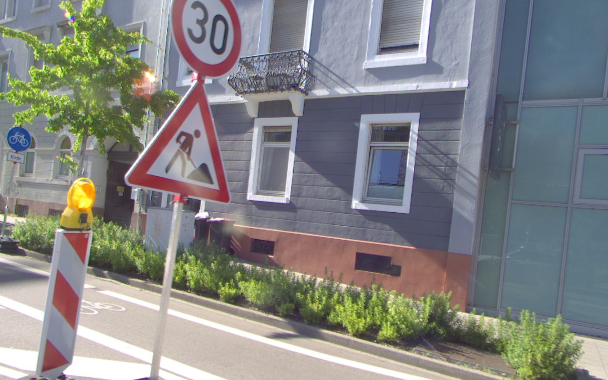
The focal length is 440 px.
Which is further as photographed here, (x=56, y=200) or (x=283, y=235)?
(x=56, y=200)

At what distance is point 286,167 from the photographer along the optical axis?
1284 cm

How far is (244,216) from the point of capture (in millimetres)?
13055

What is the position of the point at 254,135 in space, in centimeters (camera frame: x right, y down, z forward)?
(-147, -153, 1321)

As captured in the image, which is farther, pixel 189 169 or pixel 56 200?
pixel 56 200

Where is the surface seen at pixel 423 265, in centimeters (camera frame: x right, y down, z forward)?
(280, 170, 1038)

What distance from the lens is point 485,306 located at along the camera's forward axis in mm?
9846

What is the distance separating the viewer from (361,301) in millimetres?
7130

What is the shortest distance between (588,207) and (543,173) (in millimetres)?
1081

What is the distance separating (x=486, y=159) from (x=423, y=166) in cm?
136

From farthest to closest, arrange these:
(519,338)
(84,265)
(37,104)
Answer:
(37,104) → (519,338) → (84,265)

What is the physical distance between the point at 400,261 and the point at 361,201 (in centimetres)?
181

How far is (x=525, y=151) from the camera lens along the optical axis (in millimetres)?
9866

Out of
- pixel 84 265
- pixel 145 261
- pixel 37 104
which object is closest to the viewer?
pixel 84 265

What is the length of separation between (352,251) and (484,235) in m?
3.08

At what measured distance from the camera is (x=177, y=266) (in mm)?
8515

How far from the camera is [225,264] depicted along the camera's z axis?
8.80 m

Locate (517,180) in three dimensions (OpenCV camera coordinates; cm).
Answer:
(463, -19, 986)

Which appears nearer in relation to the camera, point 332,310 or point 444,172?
point 332,310

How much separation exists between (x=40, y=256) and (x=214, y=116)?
9189 mm

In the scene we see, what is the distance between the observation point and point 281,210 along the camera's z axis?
1246 cm

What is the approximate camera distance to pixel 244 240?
13.0 metres

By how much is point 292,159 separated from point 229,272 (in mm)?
4956
